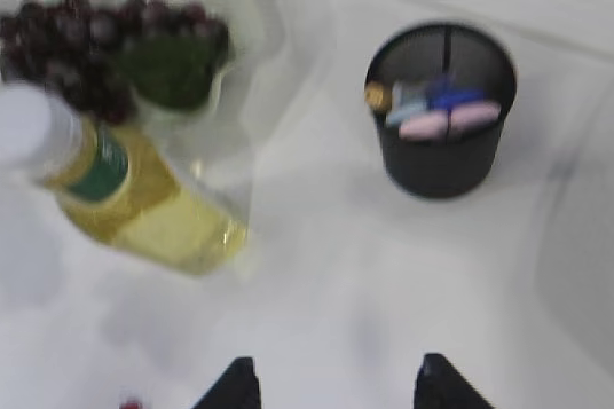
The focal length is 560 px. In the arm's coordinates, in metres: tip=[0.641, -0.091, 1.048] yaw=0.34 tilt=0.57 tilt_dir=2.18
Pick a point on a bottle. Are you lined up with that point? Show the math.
Bottle: at (111, 182)
Where the gripper would land: (392, 337)
Error right in the image ≈ -0.128 m
Error up in the image ≈ 0.078 m
Image right, in the arm's axes = (cos(yaw), sin(yaw)) = (cos(0.34), sin(0.34)) = (0.943, 0.333)
Image up, in the arm's axes = (-sin(yaw), cos(yaw)) = (-0.333, 0.943)
Move = error right · image right + error up · image up = -0.128 · (0.943, 0.333) + 0.078 · (-0.333, 0.943) = (-0.147, 0.031) m
Goal = tip + move = (0.641, -0.091) + (-0.147, 0.031) = (0.494, -0.060) m
Length of the move = √((-0.147)² + 0.031²) = 0.150 m
Lined up (within 0.02 m)? 0.150 ≥ 0.02, so no
